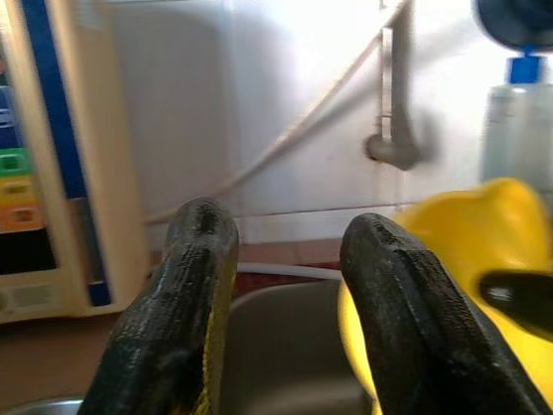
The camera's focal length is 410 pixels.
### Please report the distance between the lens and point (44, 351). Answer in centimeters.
29.8 cm.

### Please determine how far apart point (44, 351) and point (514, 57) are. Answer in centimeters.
55.6 cm.

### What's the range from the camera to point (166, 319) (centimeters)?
5.8 cm.

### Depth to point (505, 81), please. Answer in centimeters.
43.4 cm.

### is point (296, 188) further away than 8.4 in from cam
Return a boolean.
True

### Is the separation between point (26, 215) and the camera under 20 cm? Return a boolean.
False

